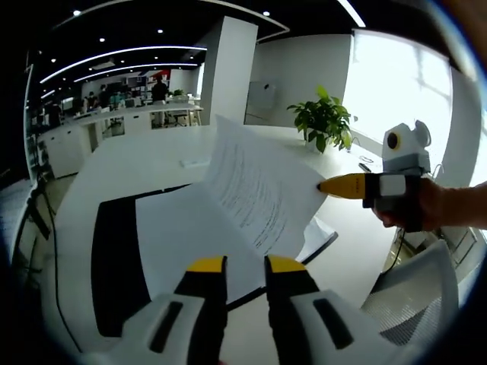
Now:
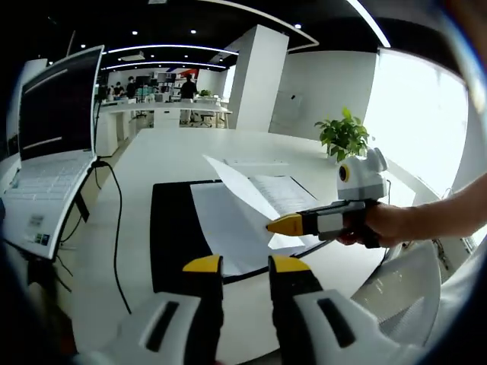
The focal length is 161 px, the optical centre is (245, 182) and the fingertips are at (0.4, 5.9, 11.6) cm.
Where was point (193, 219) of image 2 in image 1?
[133, 244]
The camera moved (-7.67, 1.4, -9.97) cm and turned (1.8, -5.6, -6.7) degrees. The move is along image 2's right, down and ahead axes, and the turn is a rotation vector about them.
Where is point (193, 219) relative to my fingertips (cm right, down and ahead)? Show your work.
In image 1: (133, 244)
Lens distortion: too large to triangulate
Depth: about 33.8 cm
Right of the camera: about -11.5 cm
Down from the camera: about 8.1 cm
From the fingertips = (right, down, depth) - fingertips = (-11.5, 8.1, 33.8) - (0.4, 5.9, 11.6) = (-11.9, 2.2, 22.2) cm
Would the fingertips close on that exact spot? no
